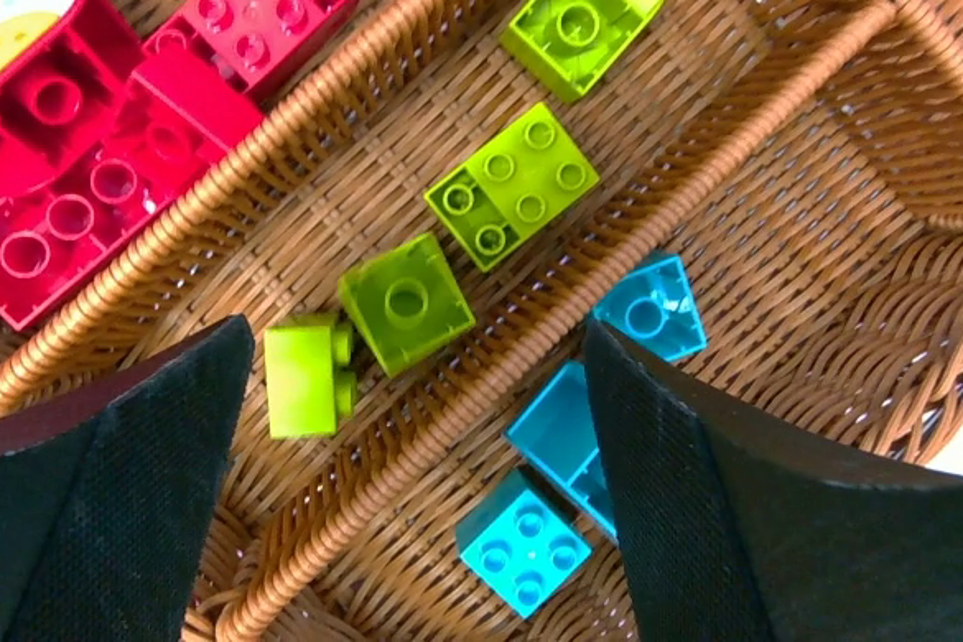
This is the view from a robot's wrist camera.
Looking down the gripper's axis, how far ahead of the tips is the green brick seen at (x=595, y=4)? I need it in centimeters.
Answer: 10.4 centimeters
Looking down the gripper's axis, how far ahead of the tips is the red lego seen at (x=275, y=4)? I need it in centimeters.
Answer: 9.5 centimeters
Looking down the gripper's axis, how far ahead of the tips is the wicker tray seen at (x=822, y=152)? I need it in centimeters.
Answer: 9.5 centimeters
Is the red lego seen at (x=275, y=4) found on the right side of the jaws from the camera's view? True or false?
Answer: False
Could you work out how far sideways the hand must move to line up with the green brick seen at (x=595, y=4)? I need it in centimeters.
Answer: Right 5.2 centimeters
